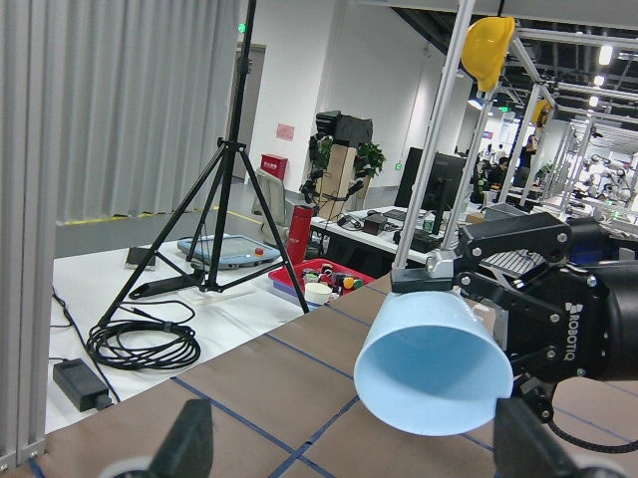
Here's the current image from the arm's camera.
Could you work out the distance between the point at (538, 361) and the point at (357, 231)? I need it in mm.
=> 2028 millimeters.
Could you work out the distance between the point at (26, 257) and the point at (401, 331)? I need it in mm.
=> 368 millimeters.
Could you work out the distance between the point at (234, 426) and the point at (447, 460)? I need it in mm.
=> 316 millimeters.
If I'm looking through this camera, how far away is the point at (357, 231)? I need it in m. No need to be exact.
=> 2.31 meters.
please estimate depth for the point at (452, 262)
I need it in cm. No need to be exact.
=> 29 centimeters.
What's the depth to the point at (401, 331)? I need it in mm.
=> 290 millimeters.
